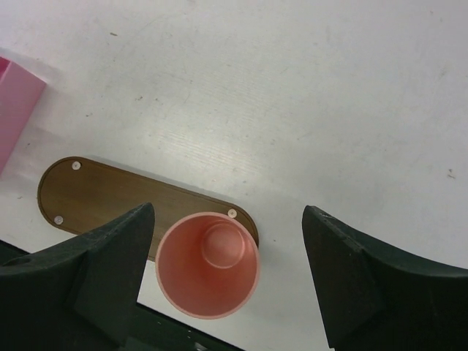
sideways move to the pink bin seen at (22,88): Left by 11.5 in
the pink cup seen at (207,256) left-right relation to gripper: Left
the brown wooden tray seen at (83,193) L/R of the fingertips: Left
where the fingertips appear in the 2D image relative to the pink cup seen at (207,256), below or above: Above
